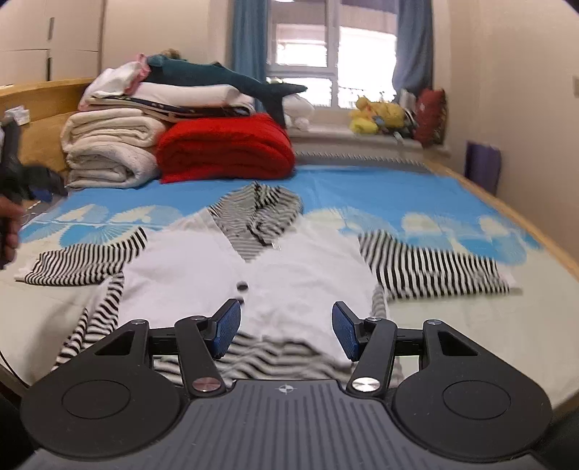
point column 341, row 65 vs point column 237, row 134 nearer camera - point column 237, row 134
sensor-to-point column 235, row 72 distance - 1.035 m
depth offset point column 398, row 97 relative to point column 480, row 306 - 1.256 m
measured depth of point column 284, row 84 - 1.004 m
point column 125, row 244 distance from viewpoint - 0.567 m
